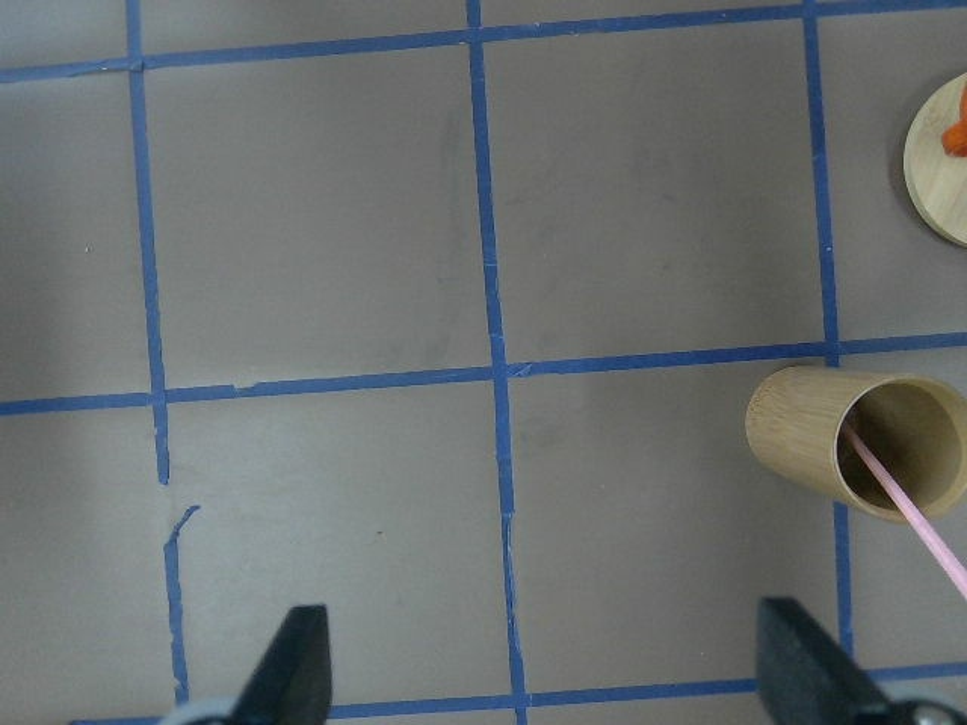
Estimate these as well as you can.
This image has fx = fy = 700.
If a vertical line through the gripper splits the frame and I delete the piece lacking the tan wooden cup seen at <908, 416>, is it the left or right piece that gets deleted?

left

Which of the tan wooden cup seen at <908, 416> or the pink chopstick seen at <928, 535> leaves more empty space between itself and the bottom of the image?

the tan wooden cup

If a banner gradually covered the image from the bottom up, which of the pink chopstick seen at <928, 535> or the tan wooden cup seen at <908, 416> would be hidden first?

the pink chopstick

